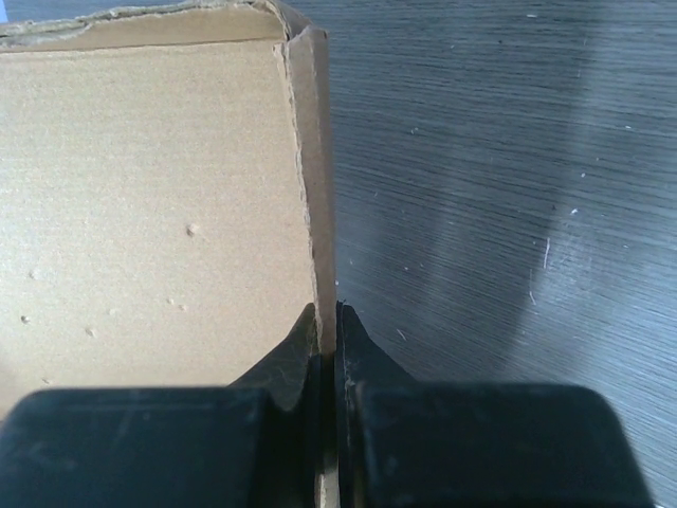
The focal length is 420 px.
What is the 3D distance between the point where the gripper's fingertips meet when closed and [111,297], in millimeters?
90

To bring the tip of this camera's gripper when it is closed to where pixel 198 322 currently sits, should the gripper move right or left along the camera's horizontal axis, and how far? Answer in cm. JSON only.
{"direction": "left", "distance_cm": 5.4}

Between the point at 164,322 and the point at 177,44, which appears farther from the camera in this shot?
the point at 164,322

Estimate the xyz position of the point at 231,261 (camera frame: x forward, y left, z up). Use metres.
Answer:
(0.157, 0.038, -0.001)

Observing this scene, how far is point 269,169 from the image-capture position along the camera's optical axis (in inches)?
5.52

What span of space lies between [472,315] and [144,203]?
0.190 m

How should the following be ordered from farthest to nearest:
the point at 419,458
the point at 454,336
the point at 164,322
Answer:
1. the point at 454,336
2. the point at 164,322
3. the point at 419,458

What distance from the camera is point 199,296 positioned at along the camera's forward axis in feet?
0.543

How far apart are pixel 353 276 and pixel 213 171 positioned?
0.576ft

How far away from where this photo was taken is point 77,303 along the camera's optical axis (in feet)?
0.556

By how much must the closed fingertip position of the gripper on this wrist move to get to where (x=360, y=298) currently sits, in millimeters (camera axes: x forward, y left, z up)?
(156, -22, -11)

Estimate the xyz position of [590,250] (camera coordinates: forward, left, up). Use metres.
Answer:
(0.198, -0.124, 0.004)

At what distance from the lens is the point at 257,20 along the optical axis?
0.119 m

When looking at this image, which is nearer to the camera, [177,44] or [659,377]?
[177,44]

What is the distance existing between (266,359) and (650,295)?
0.611ft

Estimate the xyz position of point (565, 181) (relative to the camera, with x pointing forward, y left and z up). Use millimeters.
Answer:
(196, -110, 37)

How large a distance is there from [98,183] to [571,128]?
7.80 inches

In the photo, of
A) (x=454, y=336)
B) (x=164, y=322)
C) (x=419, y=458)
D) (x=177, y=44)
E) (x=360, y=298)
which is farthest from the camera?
(x=360, y=298)

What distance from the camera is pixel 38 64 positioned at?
0.416 feet

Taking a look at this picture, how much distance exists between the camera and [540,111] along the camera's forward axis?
0.193m

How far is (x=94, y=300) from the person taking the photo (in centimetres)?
16.9

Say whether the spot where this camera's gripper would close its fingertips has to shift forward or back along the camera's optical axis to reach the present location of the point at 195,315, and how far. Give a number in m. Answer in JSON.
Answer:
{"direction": "forward", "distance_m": 0.021}

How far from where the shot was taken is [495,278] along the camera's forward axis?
0.233 m

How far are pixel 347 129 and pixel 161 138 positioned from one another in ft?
0.496

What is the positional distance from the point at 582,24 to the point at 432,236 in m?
0.124

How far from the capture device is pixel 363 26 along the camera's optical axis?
0.236 meters
